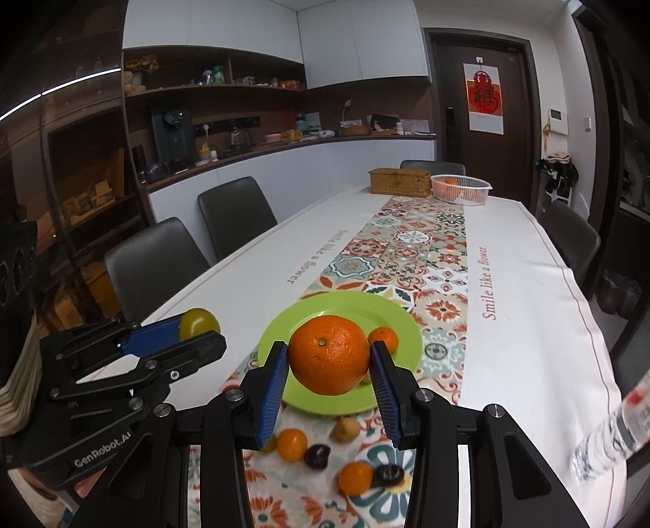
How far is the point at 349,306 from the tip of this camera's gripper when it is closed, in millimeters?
265

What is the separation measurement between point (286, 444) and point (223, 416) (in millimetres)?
183

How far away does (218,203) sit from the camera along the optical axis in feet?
3.40

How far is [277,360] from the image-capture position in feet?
0.33

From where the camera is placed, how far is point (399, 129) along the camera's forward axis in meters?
1.74

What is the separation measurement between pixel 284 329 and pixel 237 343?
0.08m

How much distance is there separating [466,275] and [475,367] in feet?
0.75

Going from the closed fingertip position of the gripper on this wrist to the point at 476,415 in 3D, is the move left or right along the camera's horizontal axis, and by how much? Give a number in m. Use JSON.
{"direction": "right", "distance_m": 0.050}

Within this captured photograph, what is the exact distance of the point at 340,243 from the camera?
62.6cm

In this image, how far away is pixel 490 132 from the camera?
158.8 centimetres

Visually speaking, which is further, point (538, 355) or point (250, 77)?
point (250, 77)

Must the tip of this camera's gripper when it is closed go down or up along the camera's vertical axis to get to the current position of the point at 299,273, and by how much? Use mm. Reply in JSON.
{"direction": "up", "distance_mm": 50}

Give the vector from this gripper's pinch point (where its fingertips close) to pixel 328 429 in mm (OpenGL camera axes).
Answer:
(-1, -126, -108)

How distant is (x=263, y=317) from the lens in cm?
41.4

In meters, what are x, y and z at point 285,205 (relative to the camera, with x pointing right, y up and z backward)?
(-0.278, 0.476, -1.553)

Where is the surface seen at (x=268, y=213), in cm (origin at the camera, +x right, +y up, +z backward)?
(-31.5, 34.4, -124.7)

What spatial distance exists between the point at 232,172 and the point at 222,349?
1247 mm

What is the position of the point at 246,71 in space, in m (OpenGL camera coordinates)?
(-0.632, 1.603, -1.350)

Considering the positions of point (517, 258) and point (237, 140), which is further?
point (237, 140)

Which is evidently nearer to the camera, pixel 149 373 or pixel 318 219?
pixel 149 373

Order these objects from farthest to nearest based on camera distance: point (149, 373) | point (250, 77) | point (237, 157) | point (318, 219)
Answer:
1. point (250, 77)
2. point (237, 157)
3. point (318, 219)
4. point (149, 373)

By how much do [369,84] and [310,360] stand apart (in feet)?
7.37

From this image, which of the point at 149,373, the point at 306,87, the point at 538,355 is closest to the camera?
the point at 149,373

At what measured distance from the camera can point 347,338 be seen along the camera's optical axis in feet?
0.36

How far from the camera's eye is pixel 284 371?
106 mm

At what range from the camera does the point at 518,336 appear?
11.60 inches

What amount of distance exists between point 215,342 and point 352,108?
2358mm
